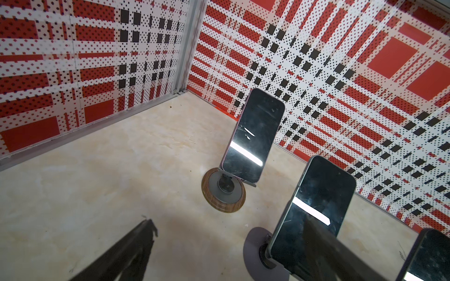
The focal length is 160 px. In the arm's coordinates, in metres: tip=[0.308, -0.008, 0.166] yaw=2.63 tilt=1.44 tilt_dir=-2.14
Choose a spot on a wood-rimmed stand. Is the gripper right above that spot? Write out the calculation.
Wood-rimmed stand: pixel (237, 196)
Spot straight below the gripper: below the picture
Gap right in the picture ≈ 0.089 m
Gap up in the picture ≈ 0.146 m
Picture right, in the arm's axes = (cos(yaw), sin(yaw)) = (cos(2.63), sin(2.63)) = (-0.872, 0.490)
Picture up, in the arm's axes = (-sin(yaw), cos(yaw)) = (-0.490, -0.872)
Move = gap right * picture right + gap up * picture up = 0.089 * (-0.872, 0.490) + 0.146 * (-0.490, -0.872) = (-0.149, -0.084) m
Goal = tip + move = (0.308, -0.008) + (-0.149, -0.084) = (0.159, -0.092) m
Distance to move = sqrt((-0.149)^2 + (-0.084)^2) = 0.171 m
Lined up (within 0.02 m)? 0.171 >= 0.02, so no
